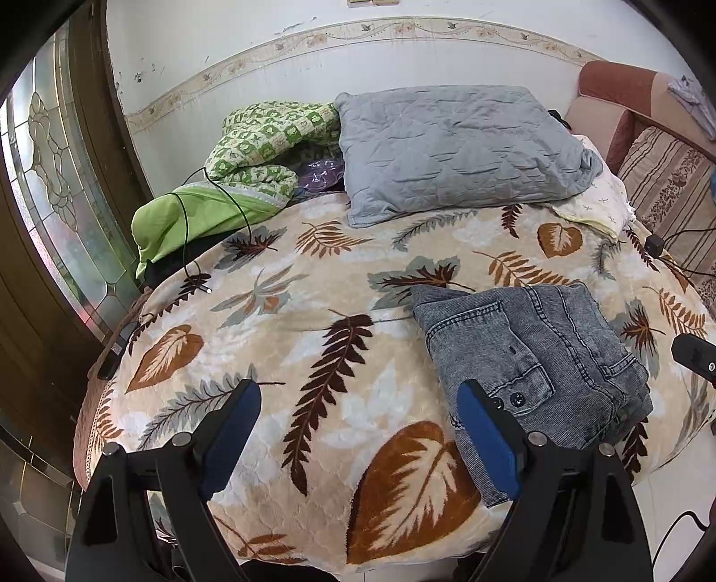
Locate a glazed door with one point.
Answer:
[54, 179]

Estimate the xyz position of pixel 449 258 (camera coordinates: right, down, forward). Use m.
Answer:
(0.154, -0.083, 0.434)

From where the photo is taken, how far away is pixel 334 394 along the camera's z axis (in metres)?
0.279

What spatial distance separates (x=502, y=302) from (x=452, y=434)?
0.475ft

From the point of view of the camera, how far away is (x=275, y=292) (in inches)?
17.08

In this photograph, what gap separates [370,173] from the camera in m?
0.529

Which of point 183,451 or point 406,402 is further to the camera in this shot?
point 406,402

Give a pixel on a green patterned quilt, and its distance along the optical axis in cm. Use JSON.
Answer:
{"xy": [251, 152], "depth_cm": 54.6}

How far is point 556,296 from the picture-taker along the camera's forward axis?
0.827 feet

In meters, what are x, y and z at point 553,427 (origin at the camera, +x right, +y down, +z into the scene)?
(0.157, 0.095, 0.163)

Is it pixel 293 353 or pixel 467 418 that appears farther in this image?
pixel 293 353

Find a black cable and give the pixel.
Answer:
[186, 224]

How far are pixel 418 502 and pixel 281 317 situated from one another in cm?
27.8

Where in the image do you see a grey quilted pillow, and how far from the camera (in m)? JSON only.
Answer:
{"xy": [457, 143], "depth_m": 0.489}

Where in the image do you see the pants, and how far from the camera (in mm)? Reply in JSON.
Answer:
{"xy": [537, 354], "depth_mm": 215}

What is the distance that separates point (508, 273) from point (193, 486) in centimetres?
44.8

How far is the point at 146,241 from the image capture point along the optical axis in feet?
1.613

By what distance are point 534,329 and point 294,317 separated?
0.296 meters

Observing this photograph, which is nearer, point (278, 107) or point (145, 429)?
point (145, 429)

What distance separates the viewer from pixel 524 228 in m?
0.468

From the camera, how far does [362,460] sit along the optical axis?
223 millimetres

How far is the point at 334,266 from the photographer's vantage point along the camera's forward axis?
46.2cm
